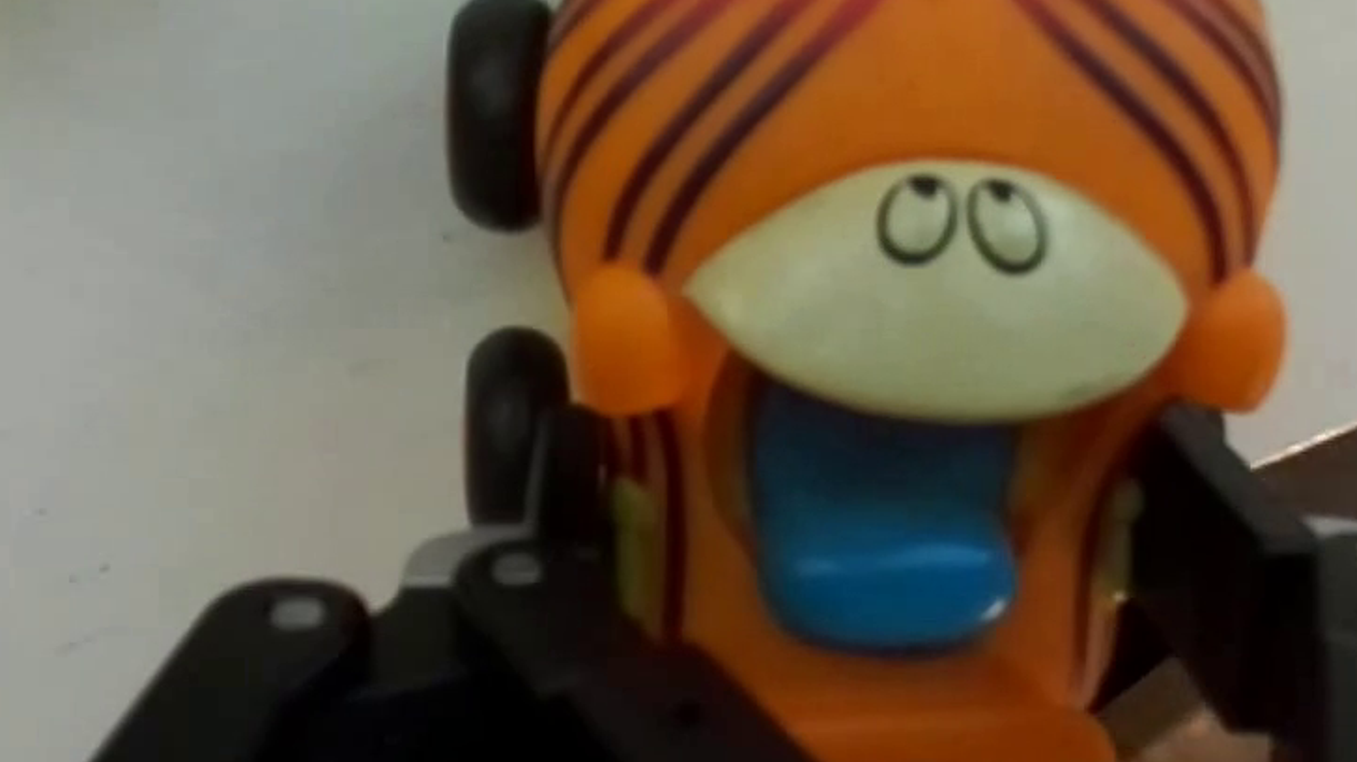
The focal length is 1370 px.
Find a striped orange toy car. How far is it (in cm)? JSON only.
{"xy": [926, 310], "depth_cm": 12.3}
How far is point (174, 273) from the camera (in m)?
0.195
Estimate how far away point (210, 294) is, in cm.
19.6
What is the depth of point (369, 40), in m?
0.187
